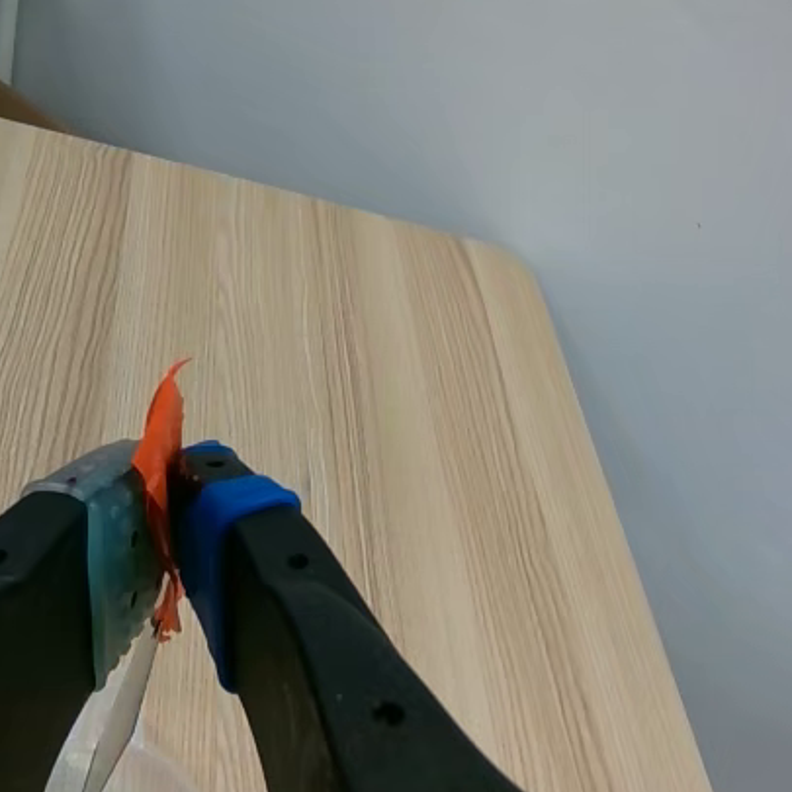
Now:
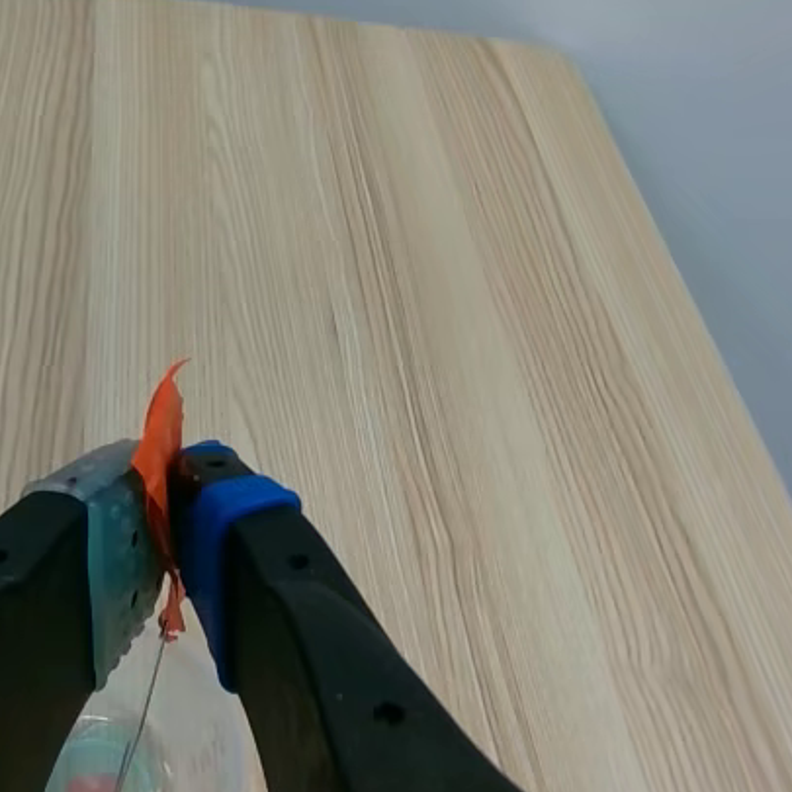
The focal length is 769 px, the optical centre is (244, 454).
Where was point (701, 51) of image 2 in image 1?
[632, 279]
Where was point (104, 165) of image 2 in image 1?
[127, 315]
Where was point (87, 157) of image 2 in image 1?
[112, 306]
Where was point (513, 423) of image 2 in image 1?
[450, 587]
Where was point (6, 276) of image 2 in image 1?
[34, 408]
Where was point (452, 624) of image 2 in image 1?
hidden
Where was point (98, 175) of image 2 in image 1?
[121, 324]
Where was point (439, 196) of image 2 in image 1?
[407, 376]
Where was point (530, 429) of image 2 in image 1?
[464, 593]
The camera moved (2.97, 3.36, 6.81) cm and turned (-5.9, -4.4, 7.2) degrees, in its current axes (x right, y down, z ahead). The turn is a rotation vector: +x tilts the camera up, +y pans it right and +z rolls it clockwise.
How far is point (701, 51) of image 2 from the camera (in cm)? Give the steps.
In image 1: (632, 279)
Lens distortion: too large to triangulate
Depth by eye ≈ 59.3 cm
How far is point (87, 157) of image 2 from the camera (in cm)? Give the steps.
In image 1: (112, 306)
Lens distortion: small
Without the rotation = (112, 306) rotated by (5.9, 4.4, -7.2) degrees = (147, 239)
Disparity in y = 239 - 157 = 82 px
Pixels from centre = 239 - 454 = -215 px
Depth = (focal length · move down - pixels from centre · move ahead) / disparity = (769 · 3.36 - (-215) · 6.81) / 82 = (2583.84 - (-1464.15)) / 82 = 4047.99 / 82 = 49.4 cm
